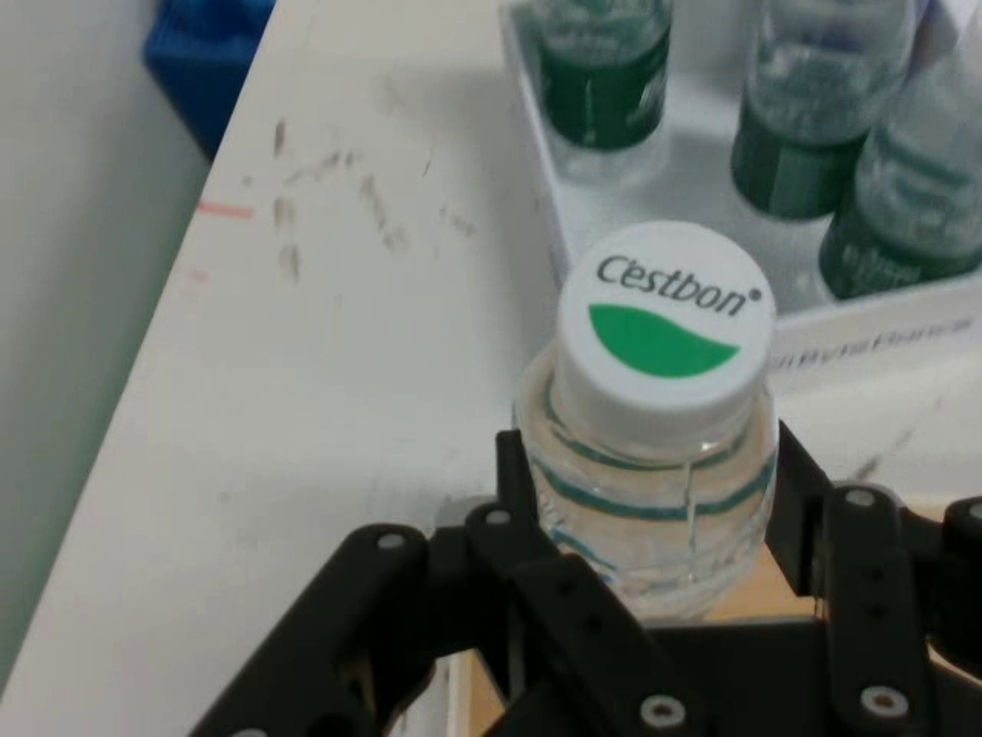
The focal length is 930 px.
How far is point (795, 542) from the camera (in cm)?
16.7
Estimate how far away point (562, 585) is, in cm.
11.7
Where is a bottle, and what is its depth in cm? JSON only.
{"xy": [830, 60], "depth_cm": 33.6}
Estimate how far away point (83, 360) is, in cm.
61.4
